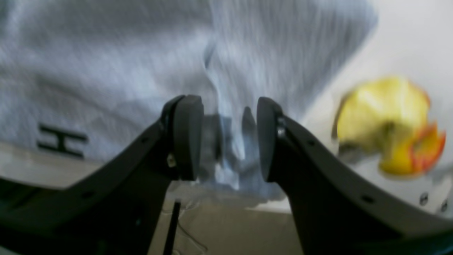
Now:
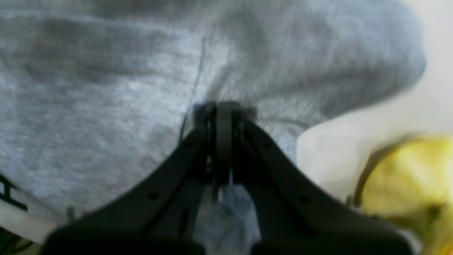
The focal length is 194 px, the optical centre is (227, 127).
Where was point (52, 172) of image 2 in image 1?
[111, 124]
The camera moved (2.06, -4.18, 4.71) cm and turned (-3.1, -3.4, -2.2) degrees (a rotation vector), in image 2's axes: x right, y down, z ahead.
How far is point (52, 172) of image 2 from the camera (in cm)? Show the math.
Same point in image 1: (111, 124)
Lens distortion: small
Corrected for the turn = (111, 124) rotated by (3.1, 3.4, 2.2) degrees = (126, 110)
Disparity in x = 126 - 52 = 74 px
Pixels from centre = 126 - 227 = -101 px
Depth = (focal length · move right - pixels from centre · move ahead) / disparity = (194 · 2.06 - (-101) · 4.71) / 74 = (399.64 - (-475.71)) / 74 = 875.35 / 74 = 11.8 cm
